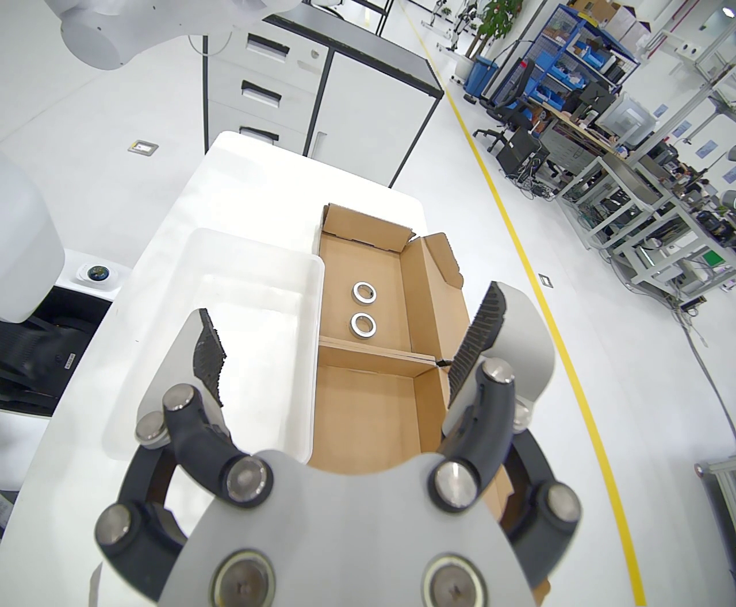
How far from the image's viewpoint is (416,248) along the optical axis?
2.109 feet

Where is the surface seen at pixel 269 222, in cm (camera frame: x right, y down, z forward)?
(-17.9, -15.1, 59.3)

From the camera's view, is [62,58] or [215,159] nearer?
[215,159]

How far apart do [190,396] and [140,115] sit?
2.33 metres

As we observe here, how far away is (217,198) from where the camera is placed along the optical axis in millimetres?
578

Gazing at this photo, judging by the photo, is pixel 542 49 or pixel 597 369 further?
pixel 542 49

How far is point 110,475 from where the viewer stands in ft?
0.95

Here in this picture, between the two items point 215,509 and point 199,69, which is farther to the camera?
point 199,69

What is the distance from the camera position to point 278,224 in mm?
598

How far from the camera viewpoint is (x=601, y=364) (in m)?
1.88

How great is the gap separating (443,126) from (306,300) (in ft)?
12.82

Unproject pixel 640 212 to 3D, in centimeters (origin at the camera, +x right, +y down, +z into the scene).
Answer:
(352.1, -98.0, 309.2)

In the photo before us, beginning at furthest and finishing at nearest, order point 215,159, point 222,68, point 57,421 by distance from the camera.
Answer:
point 222,68 > point 215,159 > point 57,421

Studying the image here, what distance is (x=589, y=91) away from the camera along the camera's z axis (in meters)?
2.92

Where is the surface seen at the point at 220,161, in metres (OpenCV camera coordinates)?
(-0.313, -0.310, 0.649)

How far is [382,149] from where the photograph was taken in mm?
1031

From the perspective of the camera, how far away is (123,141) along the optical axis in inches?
59.00

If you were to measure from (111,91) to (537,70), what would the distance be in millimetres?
5540

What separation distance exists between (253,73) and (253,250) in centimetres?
81.1

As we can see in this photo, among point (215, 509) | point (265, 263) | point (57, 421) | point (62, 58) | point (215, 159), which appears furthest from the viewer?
point (62, 58)

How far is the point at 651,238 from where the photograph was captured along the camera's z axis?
2939 millimetres

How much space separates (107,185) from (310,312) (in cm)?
151.9

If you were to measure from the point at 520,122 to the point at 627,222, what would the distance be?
1.87 metres
